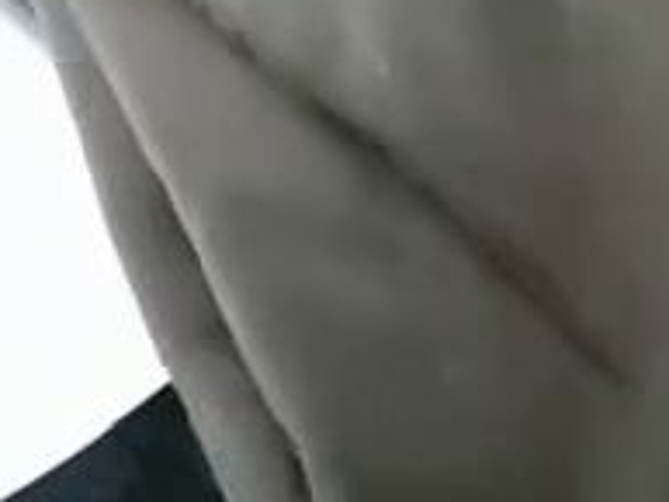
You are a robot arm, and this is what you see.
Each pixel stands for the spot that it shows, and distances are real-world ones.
1. Please compute the straight-line distance between point (254, 406) and point (310, 282).
1.8 centimeters
2. Please compute the straight-line distance between point (60, 199) and point (629, 12).
10.6 centimeters
3. How far from the camera would you say point (254, 406) is?
8.0 centimeters
4. Check whether the distance from the camera to point (629, 12) exceeds 7.9 centimeters. Write 1 for yes and 0 for no.
1
5. distance camera point (310, 282)
9.5 centimeters
6. Camera-to-point (254, 379) range?
8.4 centimeters
7. Say the depth of point (60, 199).
20.2 centimeters
